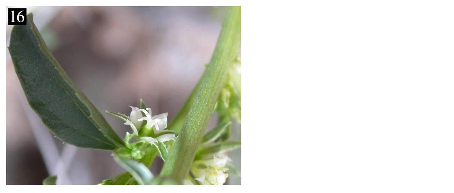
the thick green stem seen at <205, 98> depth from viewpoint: 2.6 inches
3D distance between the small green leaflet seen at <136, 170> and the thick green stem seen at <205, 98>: 0.5 inches
